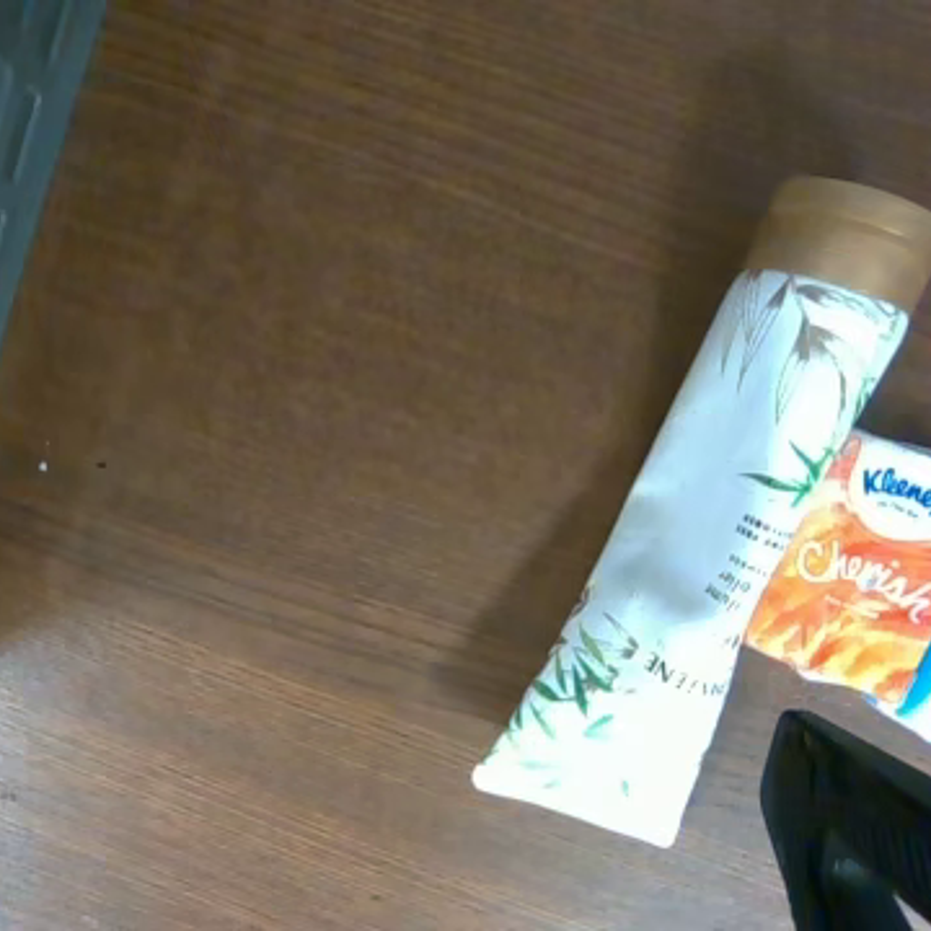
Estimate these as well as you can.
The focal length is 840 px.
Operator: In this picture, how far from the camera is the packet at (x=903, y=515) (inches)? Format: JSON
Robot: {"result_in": 10.0}
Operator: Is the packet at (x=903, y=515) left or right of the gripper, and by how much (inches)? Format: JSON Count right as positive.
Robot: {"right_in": 6.6}
